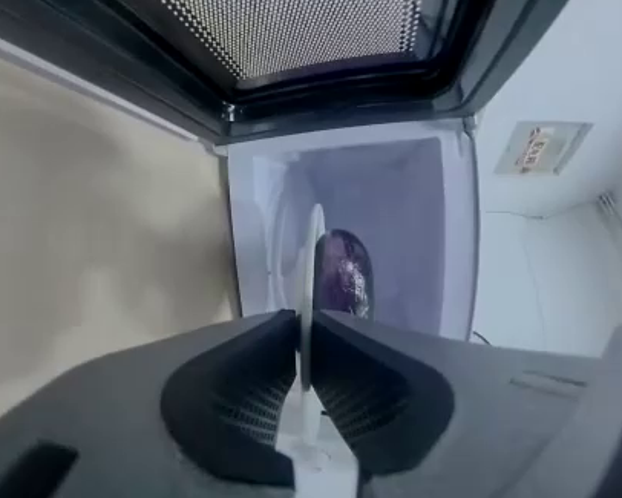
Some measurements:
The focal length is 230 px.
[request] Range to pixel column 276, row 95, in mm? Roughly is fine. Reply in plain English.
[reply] About 143mm from the camera.
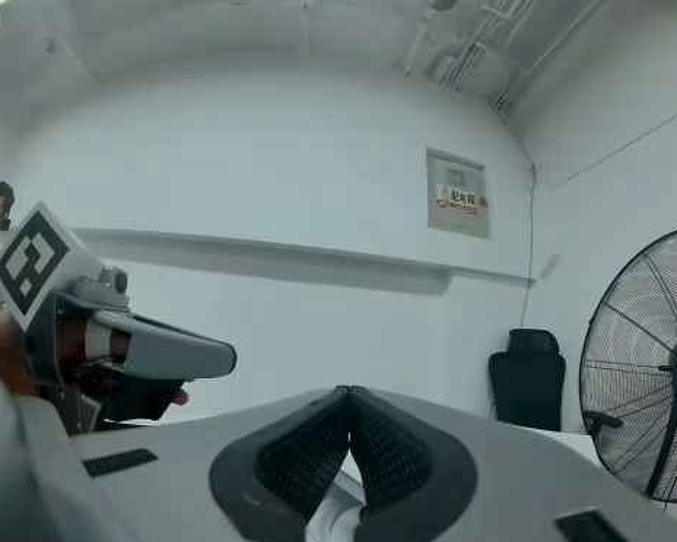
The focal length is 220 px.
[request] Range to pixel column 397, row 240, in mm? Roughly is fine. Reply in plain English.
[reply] About 1088mm from the camera.
